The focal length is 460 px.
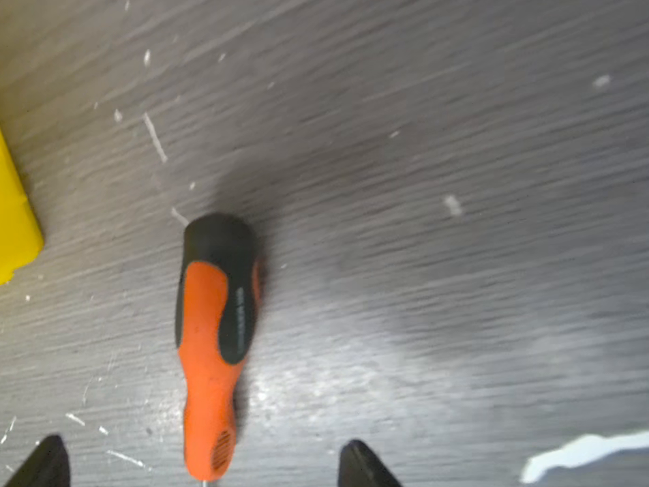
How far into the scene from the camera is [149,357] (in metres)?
0.162

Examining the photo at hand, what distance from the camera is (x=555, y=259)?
0.445ft

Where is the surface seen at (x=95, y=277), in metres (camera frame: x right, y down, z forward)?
(-0.085, 0.012, 0.158)

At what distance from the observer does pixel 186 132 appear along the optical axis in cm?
13.9

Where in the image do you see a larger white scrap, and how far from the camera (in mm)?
(590, 453), 147 mm

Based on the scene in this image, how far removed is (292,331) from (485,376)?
5.5 centimetres

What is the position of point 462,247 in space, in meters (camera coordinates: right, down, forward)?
(0.035, 0.000, 0.138)

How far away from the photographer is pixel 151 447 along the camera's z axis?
0.172 meters

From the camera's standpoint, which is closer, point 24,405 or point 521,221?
point 521,221

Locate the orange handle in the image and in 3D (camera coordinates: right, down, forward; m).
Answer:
(215, 354), at (-0.032, 0.029, 0.130)

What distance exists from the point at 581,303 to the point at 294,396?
84mm

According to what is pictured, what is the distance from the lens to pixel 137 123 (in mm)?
140

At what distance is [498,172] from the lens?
13.2 centimetres

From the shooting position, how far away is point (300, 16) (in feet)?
0.416

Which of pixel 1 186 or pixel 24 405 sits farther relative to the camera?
pixel 24 405

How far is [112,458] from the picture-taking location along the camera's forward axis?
0.177 m

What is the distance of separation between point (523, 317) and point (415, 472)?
0.183ft

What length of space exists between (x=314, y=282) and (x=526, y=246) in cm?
5.7

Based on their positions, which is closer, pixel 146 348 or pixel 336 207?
pixel 336 207
